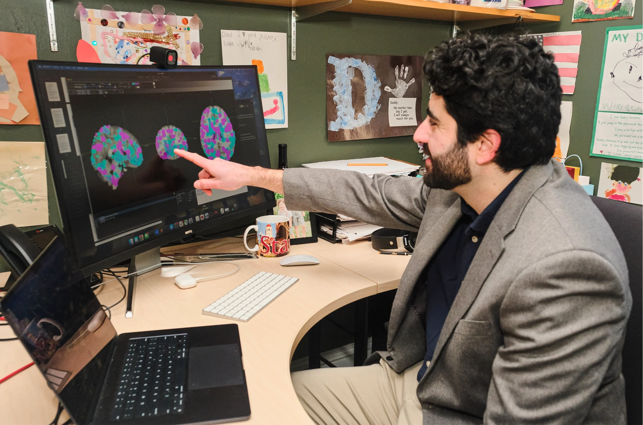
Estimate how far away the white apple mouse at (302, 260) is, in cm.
144.8
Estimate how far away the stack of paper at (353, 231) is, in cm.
169.1
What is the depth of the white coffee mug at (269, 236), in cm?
150.8
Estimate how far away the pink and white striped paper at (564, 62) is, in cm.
201.6
